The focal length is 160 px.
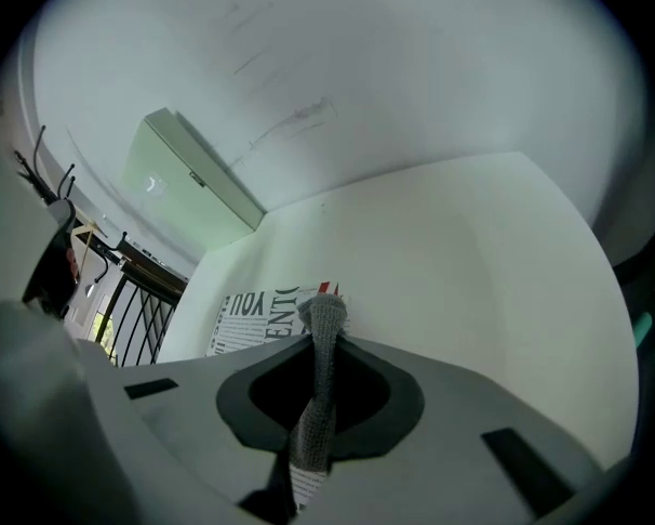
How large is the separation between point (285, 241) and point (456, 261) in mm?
239

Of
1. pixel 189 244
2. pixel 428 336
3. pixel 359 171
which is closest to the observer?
pixel 428 336

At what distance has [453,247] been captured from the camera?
139 mm

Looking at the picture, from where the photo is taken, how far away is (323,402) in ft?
0.277

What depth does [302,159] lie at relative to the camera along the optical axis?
0.831ft

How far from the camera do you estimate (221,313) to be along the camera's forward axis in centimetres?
18.7

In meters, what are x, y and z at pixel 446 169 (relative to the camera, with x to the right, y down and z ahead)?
(0.178, -0.136, 0.192)

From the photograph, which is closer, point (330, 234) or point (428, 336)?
point (428, 336)

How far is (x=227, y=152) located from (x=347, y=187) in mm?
238

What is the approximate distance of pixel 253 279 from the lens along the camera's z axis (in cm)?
25.8

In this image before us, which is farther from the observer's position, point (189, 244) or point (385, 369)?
point (189, 244)

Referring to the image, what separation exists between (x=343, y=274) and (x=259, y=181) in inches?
10.61

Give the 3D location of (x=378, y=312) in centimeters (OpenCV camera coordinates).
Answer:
(4.7, 4.5, 14.3)

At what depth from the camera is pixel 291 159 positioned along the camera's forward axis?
0.255 m

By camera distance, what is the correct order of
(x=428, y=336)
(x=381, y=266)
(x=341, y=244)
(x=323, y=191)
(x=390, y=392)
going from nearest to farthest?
(x=390, y=392), (x=428, y=336), (x=381, y=266), (x=341, y=244), (x=323, y=191)

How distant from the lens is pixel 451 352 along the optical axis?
0.099 meters

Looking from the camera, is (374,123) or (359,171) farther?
(359,171)

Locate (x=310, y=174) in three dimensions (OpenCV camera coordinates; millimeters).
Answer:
(-30, -161, 278)

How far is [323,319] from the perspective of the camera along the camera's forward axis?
0.100 meters

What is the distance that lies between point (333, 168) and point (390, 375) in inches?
11.44

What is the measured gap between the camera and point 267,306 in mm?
157

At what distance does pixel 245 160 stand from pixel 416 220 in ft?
1.015

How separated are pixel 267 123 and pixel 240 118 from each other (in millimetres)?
49
